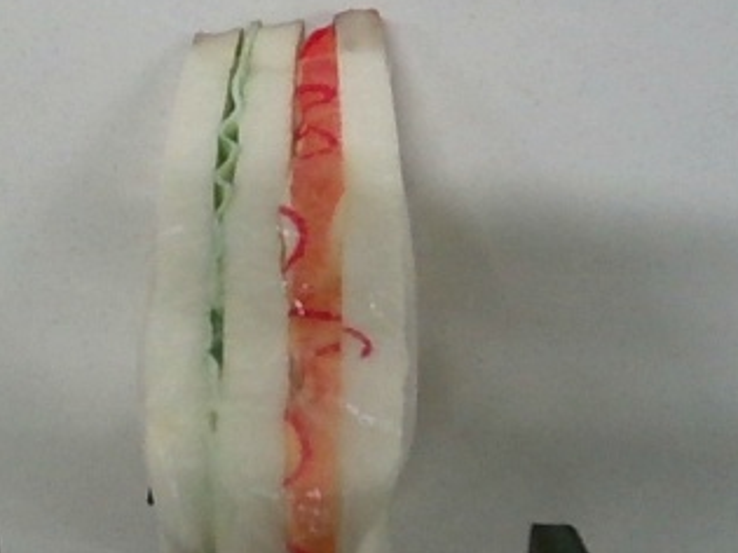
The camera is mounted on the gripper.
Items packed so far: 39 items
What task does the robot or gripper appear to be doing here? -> It seems to be getting ready to pick up a packaged food item.
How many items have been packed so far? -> 39 items
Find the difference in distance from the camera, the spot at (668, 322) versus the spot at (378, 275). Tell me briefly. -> Estimated 6.1 cm.
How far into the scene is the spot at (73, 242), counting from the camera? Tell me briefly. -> Maybe 23.4 cm.
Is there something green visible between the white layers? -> Yes, a thin green layer shows between them.
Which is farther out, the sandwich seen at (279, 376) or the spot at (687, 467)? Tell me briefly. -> The spot at (687, 467), I'd say.
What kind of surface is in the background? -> A plain, light grey surface
